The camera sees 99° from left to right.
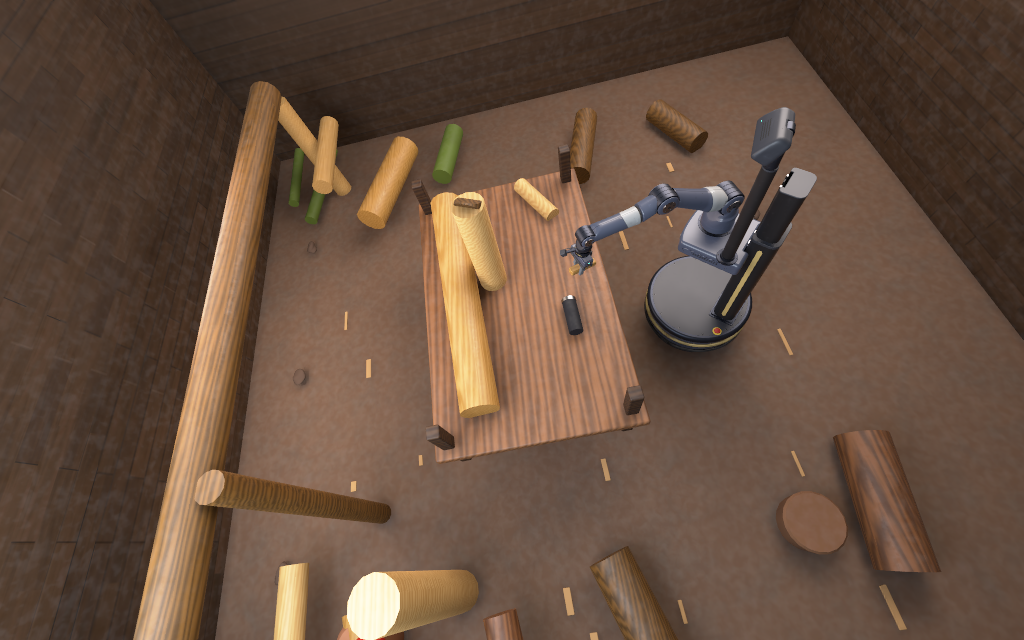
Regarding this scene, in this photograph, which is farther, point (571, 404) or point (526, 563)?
point (526, 563)

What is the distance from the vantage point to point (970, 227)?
258.8cm

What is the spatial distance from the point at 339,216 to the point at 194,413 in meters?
2.497

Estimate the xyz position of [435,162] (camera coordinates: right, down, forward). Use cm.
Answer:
(-66.5, -136.9, 380.2)

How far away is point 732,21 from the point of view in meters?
3.616

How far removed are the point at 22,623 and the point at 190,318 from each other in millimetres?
1570

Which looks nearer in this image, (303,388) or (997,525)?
(997,525)

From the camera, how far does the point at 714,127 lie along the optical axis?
136.76 inches

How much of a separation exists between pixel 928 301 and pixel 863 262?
396mm

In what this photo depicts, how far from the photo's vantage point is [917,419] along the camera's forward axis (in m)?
2.338

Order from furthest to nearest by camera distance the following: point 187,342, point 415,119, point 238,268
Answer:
point 415,119, point 187,342, point 238,268

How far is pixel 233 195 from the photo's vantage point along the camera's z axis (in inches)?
80.17

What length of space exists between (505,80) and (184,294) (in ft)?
9.646

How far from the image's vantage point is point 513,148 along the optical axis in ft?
12.225

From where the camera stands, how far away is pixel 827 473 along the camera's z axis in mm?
2293

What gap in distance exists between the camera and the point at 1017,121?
224.0 cm

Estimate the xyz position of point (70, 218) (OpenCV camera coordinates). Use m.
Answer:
(-2.126, -0.489, 2.107)

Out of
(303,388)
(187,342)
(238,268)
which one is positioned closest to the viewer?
(238,268)

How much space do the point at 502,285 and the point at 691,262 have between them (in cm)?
120.5

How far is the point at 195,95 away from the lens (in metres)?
3.160

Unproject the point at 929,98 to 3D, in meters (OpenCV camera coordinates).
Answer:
(2.549, -1.352, 2.671)

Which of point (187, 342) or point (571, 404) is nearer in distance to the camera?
point (571, 404)

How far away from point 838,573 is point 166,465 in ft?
11.314
